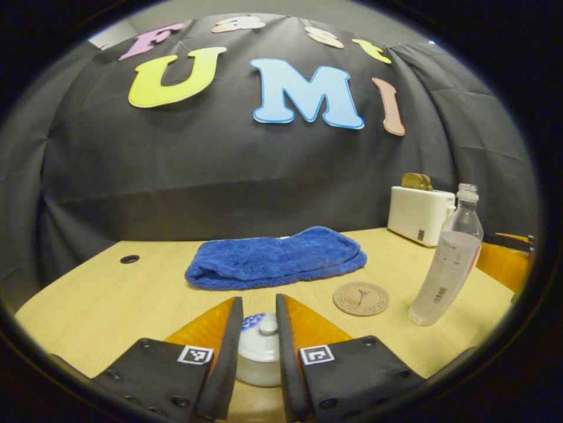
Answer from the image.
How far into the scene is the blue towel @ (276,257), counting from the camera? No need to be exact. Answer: 35 cm
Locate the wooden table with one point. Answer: (118,294)
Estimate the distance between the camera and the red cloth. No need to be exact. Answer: can't see any red cloth
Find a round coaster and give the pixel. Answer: (361,298)
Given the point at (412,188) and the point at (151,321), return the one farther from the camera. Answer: the point at (412,188)
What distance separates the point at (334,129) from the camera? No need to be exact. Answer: 54 cm
